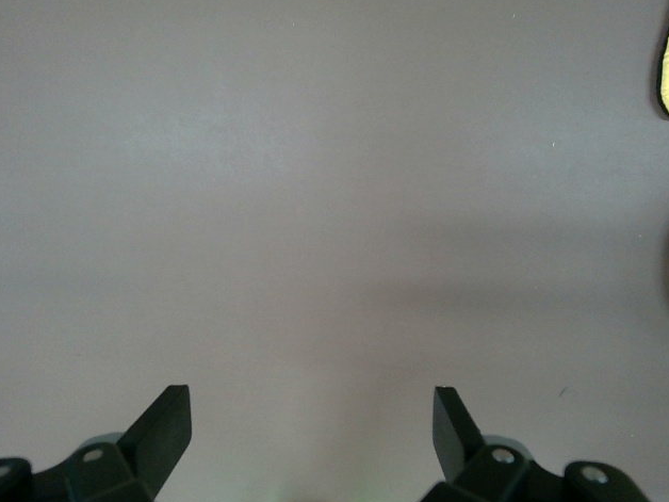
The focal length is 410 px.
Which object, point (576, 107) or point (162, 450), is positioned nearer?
point (162, 450)

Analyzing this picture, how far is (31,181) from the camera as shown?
1.991 ft

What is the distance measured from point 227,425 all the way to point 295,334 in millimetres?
196

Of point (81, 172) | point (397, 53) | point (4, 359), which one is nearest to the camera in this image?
point (397, 53)

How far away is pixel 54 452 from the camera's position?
0.683m

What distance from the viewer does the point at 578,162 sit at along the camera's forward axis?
58.2 cm

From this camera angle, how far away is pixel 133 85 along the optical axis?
1.904 feet

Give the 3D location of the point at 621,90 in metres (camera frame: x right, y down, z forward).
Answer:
(0.396, -0.222, 0.564)

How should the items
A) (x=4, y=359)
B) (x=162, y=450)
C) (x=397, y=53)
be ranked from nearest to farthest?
(x=162, y=450), (x=397, y=53), (x=4, y=359)

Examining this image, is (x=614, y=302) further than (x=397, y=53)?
Yes

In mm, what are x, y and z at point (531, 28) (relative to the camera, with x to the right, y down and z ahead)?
(266, -301, 554)

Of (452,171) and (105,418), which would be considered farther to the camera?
(105,418)

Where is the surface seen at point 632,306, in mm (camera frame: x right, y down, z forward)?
(452, 84, 616)

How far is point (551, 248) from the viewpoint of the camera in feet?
1.982

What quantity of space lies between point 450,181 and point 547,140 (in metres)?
0.147

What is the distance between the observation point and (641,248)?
60.1cm

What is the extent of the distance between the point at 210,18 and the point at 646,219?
2.232ft

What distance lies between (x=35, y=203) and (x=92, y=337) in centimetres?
21.9

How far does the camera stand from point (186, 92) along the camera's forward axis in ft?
1.902

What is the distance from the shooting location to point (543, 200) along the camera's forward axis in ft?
1.945

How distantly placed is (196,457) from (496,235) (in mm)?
598

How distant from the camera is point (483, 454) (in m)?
0.107

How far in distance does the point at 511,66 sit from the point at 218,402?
0.663 meters
